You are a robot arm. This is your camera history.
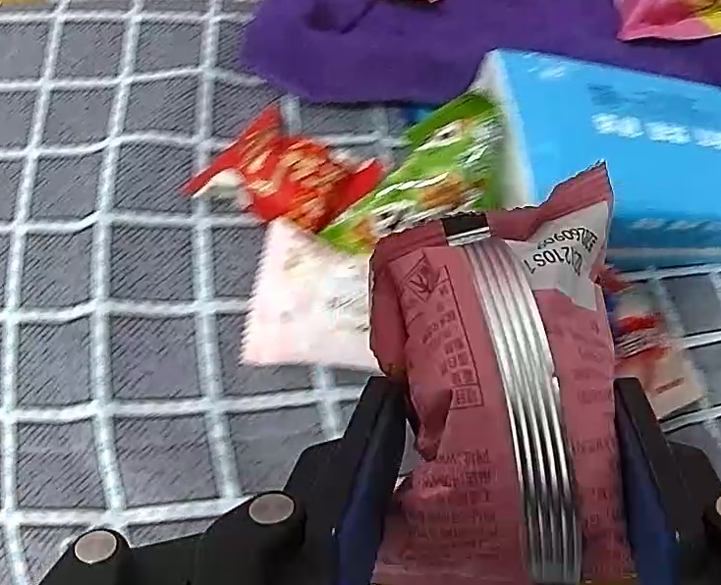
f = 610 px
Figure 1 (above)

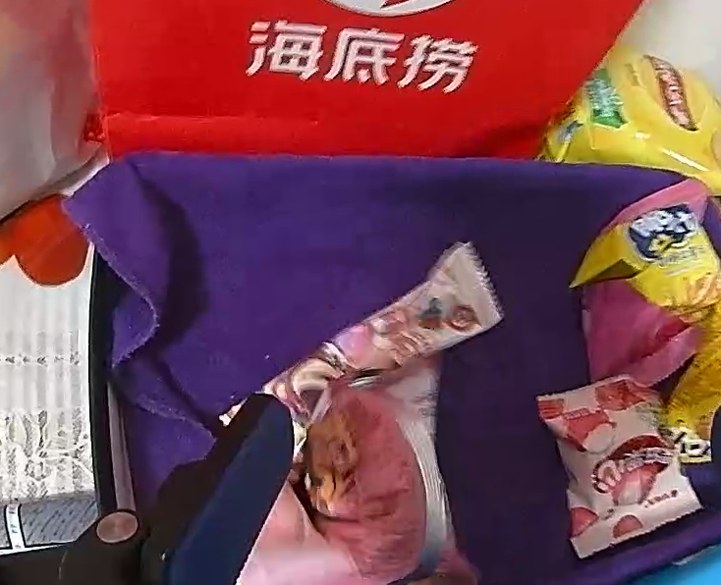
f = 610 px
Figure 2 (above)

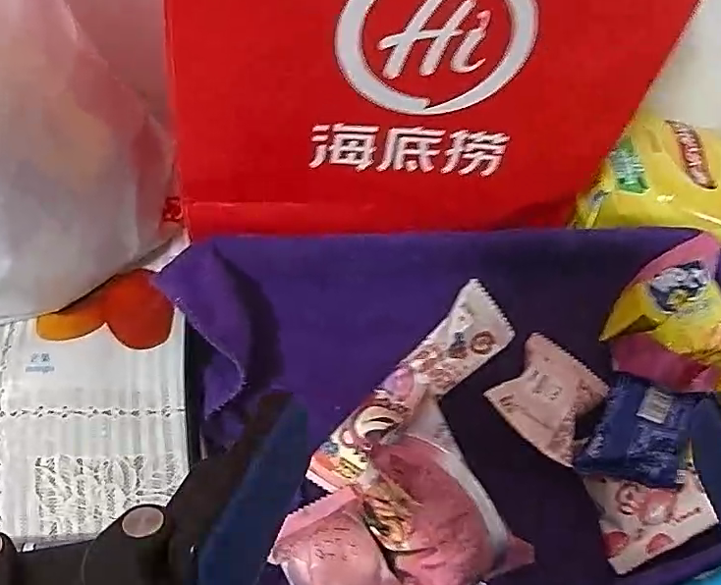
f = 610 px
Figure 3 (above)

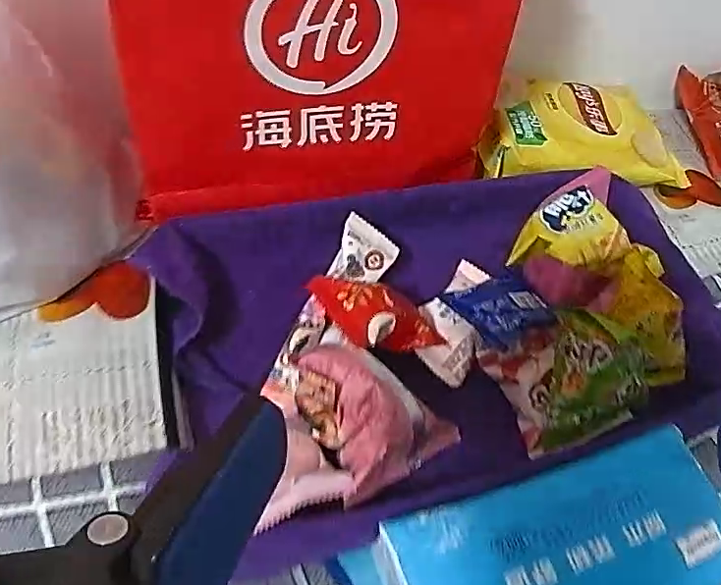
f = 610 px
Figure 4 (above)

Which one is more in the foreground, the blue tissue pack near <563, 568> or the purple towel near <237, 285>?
The blue tissue pack.

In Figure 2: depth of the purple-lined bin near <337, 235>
28.8 centimeters.

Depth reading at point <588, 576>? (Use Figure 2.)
20.1 centimeters.

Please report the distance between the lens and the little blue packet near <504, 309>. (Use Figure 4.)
32.9 centimeters.

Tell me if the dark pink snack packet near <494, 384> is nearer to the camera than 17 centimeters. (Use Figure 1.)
Yes.

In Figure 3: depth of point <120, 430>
27.9 centimeters.

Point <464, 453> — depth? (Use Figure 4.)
31.4 centimeters.

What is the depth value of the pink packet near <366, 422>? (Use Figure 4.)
27.6 centimeters.

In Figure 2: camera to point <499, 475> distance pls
24.6 centimeters.

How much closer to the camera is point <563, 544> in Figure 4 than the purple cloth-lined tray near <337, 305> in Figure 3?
9.8 centimeters.

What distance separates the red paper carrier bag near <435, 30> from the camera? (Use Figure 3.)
23.0 centimeters.

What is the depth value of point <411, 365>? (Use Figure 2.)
23.0 centimeters.

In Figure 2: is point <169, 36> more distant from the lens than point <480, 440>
No.

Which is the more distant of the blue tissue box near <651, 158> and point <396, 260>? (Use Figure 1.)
The blue tissue box near <651, 158>.

